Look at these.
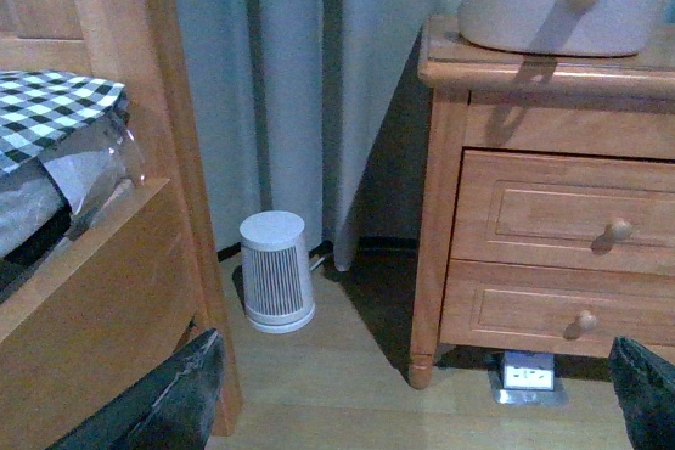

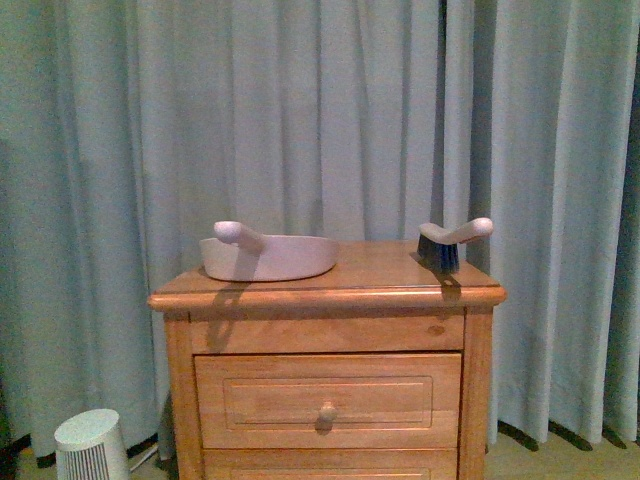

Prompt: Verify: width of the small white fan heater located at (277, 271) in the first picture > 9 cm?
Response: Yep.

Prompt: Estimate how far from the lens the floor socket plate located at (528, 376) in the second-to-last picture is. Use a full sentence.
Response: The distance from the camera to the floor socket plate located at (528, 376) in the second-to-last picture comes out to 73.5 cm.

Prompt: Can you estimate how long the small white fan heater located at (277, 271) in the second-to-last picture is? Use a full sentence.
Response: At full length, the small white fan heater located at (277, 271) in the second-to-last picture measures close to 22.1 cm.

